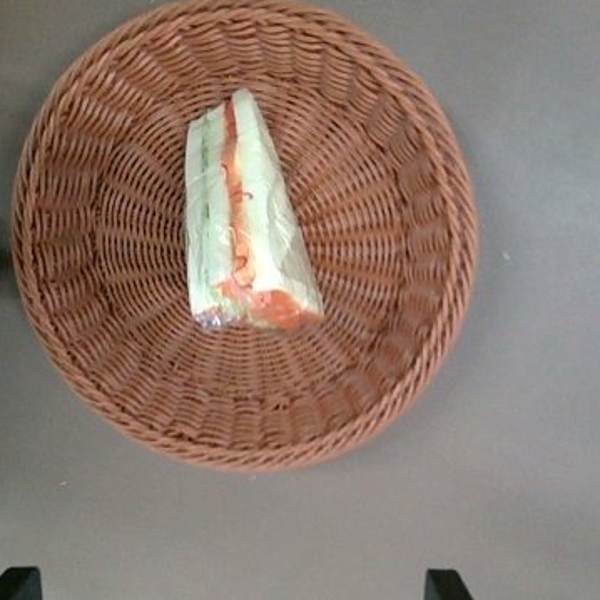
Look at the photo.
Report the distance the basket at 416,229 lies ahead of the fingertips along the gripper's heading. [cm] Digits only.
27.5
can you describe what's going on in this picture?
a round woven basket sits on a plain grey surface, seen from above. inside it is a sandwich on white bread with orange and green fillings, wrapped in clear plastic. two dark gripper tips poke in at the bottom edge.
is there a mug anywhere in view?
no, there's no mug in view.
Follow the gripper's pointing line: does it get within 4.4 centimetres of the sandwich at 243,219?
No.
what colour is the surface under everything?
grey
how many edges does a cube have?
twelve edges
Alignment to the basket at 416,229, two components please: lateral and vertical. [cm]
right: 9.8, up: 9.9
